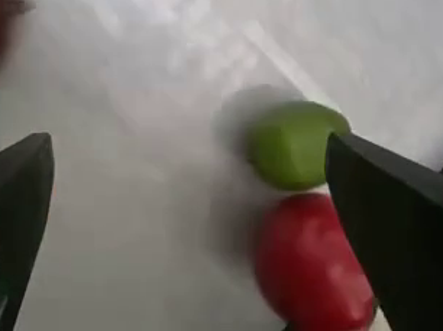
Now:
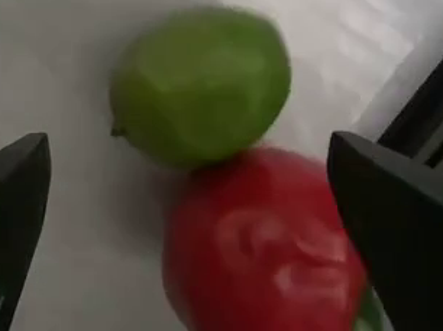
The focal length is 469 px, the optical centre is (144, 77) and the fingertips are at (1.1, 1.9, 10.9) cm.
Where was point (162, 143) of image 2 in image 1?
[278, 169]
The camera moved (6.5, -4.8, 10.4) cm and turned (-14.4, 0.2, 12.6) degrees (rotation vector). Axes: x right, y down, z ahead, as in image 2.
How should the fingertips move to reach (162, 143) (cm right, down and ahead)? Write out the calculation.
Same point in image 1: (278, 169)
Lens distortion: small
With the camera's turn undone = (278, 169) rotated by (14.4, -0.2, -12.6) degrees = (279, 20)
Disparity in y = 20 - 143 = -123 px
Pixels from centre = 20 - 77 = -57 px
Depth = (focal length × move down - pixels from centre × move ahead) / disparity = (469 × (-4.8) - (-57) × 10.4) / (-123) = (-2251.2 - (-592.8)) / (-123) = -1658.4 / (-123) = 13.5 cm
Right of the camera = (x - centre x) × depth / focal length = (162 - 144) × 13.5 / 469 = 0.5 cm
Down from the camera = (y - centre y) × depth / focal length = (143 - 77) × 13.5 / 469 = 1.9 cm
Offset = (right, down, depth) - fingertips = (0.5, 1.9, 13.5) - (1.1, 1.9, 10.9) = (-0.6, 0.0, 2.6) cm
Would closing now pinch that exact spot? no
